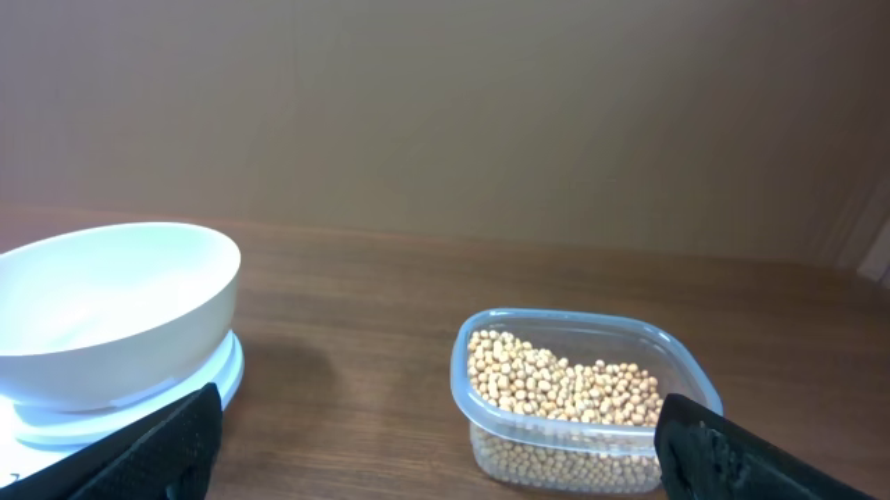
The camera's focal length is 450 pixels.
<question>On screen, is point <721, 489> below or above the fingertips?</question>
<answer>Below.</answer>
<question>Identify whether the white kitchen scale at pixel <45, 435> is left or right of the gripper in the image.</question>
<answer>Left.</answer>
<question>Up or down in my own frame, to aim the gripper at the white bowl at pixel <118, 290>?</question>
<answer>Down.</answer>
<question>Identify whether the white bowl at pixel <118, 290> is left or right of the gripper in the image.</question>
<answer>Left.</answer>
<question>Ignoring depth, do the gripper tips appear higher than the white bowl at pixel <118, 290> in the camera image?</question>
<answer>No.</answer>
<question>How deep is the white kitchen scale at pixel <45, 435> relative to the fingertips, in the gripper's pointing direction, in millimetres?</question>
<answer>118 millimetres.</answer>
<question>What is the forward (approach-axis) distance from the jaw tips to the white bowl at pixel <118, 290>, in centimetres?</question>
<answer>24.2 centimetres.</answer>
